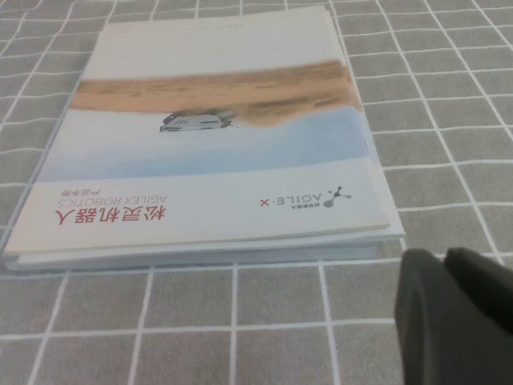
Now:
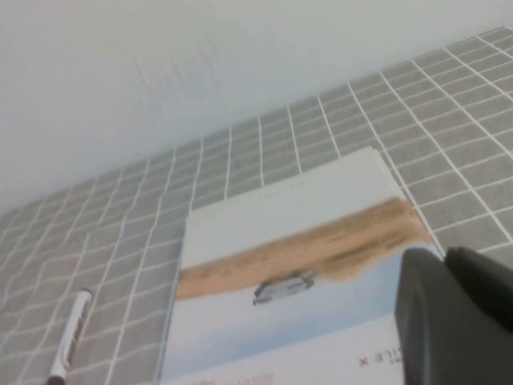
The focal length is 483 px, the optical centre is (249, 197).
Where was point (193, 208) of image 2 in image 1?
[110, 22]
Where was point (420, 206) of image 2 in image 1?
[356, 78]
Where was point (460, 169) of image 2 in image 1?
[405, 53]
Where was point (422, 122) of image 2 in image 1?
[380, 0]
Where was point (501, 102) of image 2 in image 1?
[463, 1]
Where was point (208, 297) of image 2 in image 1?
[110, 113]
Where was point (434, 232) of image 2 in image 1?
[364, 105]
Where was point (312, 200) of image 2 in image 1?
[248, 44]
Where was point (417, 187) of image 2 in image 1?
[358, 59]
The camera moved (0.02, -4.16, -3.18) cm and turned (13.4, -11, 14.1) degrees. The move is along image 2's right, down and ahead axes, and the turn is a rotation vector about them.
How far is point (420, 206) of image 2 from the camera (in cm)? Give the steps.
Same point in image 1: (356, 78)
Lens distortion: small
Corrected for the turn = (356, 78) rotated by (-13.4, 11, -14.1) degrees = (432, 155)
Shift in y = 155 − 206 = -51 px
Pixels from centre = 155 − 197 = -42 px
Depth = (focal length × move down − pixels from centre × move ahead) ÷ shift = (483 × (-4.16) − (-42) × (-3.18)) ÷ (-51) = (-2009.28 − 133.56) ÷ (-51) = -2142.84 ÷ (-51) = 42.0 cm
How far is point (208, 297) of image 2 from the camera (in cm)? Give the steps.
Same point in image 1: (110, 113)
Lens distortion: small
Corrected for the turn = (110, 113) rotated by (-13.4, 11, -14.1) degrees = (204, 251)
Shift in y = 251 − 297 = -46 px
Pixels from centre = 251 − 197 = 54 px
Depth = (focal length × move down − pixels from centre × move ahead) ÷ shift = (483 × (-4.16) − 54 × (-3.18)) ÷ (-46) = (-2009.28 − (-171.72)) ÷ (-46) = -1837.56 ÷ (-46) = 39.9 cm
